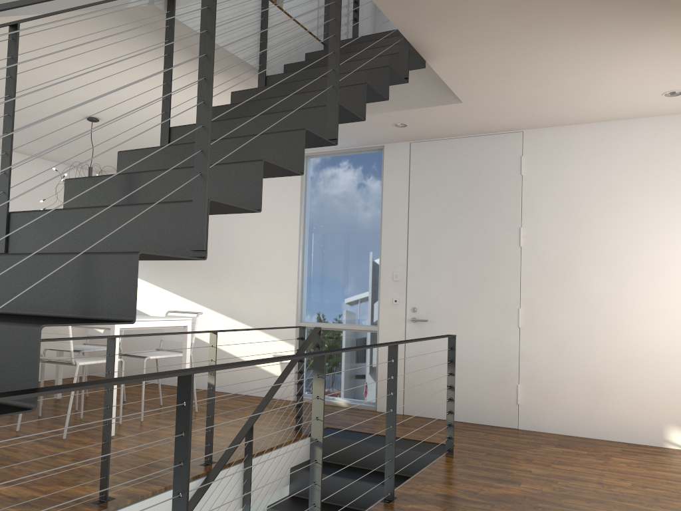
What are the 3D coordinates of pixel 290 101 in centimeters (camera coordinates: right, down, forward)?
(-23, -77, 269)

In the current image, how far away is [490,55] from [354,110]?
1.01 meters

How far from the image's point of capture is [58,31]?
9.73ft

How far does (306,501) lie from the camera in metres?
3.60

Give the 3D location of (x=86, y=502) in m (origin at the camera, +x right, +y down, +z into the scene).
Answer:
(-1.09, 0.99, 2.52)

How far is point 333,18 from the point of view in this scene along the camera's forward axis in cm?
231

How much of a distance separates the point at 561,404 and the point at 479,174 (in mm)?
1785

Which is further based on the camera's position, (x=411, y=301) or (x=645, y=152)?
(x=411, y=301)

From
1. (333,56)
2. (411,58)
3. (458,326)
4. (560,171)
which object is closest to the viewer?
(333,56)

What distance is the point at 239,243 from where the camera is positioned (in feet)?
18.1

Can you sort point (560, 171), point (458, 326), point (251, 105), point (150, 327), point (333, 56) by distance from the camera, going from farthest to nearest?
point (458, 326) > point (560, 171) > point (150, 327) > point (251, 105) > point (333, 56)

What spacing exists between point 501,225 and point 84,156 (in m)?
3.95

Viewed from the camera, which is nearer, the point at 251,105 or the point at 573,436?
the point at 251,105

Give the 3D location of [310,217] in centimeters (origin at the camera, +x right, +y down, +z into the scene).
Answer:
(-27, -47, 526)

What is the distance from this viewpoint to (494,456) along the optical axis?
348cm

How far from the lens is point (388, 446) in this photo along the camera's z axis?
2.68 metres

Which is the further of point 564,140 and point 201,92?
point 564,140

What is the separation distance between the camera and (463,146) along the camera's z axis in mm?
4578

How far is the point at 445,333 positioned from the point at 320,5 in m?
2.57

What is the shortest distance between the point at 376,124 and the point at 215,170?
263cm

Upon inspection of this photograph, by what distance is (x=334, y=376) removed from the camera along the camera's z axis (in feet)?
16.7

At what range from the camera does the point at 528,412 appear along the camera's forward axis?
13.9 feet

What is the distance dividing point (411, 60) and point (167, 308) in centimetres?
379
